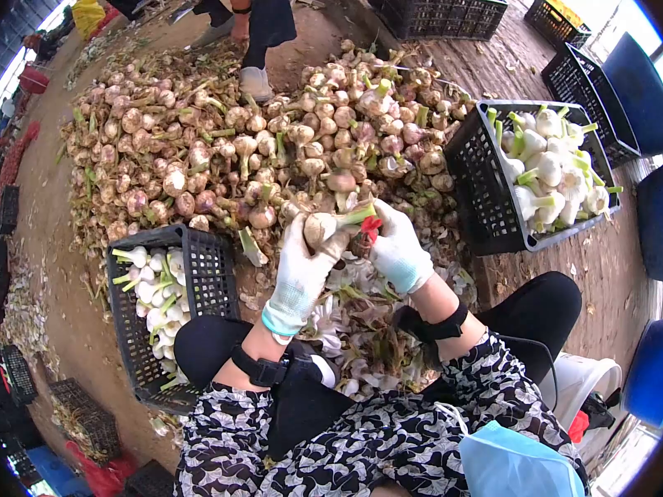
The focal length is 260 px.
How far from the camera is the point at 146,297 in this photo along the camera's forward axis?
503 mm

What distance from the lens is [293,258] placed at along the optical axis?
0.284 metres

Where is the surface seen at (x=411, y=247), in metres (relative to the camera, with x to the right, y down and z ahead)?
(0.091, -0.001, 0.281)

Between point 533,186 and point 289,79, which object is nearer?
point 533,186

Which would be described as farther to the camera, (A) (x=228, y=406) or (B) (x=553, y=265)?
(B) (x=553, y=265)

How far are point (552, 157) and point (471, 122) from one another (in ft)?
0.606

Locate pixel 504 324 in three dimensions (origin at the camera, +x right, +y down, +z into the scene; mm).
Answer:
(321, 142, 377)

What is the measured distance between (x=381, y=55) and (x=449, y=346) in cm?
89.7

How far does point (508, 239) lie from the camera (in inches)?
16.24

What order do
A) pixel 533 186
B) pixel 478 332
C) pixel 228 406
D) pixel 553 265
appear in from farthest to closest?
pixel 553 265, pixel 533 186, pixel 478 332, pixel 228 406

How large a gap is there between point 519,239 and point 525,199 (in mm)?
71

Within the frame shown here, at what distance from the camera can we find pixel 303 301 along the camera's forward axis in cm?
27.2

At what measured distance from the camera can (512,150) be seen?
1.330 ft

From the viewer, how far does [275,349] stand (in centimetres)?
27.3

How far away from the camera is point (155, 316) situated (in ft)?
1.601

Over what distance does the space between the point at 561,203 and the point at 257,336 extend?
1.709ft

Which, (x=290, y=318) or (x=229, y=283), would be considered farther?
(x=229, y=283)

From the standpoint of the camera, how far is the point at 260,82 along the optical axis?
623mm

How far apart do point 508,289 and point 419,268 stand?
0.463 m

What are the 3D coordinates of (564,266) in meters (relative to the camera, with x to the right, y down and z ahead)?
(0.688, 0.061, 0.514)

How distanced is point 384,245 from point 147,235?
527 mm

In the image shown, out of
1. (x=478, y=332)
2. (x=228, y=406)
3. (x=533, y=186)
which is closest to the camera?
(x=228, y=406)

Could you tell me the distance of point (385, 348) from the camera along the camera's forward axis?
593 millimetres
